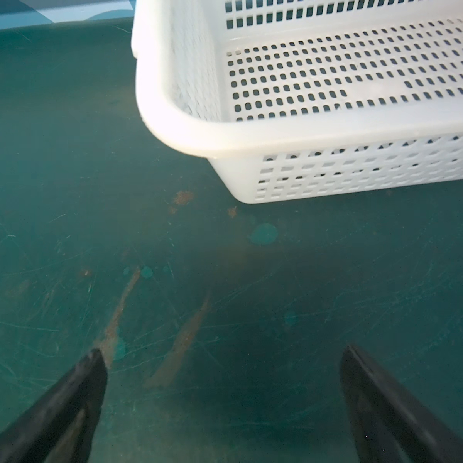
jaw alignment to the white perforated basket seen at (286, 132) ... right 3 centimetres; up 7 centimetres
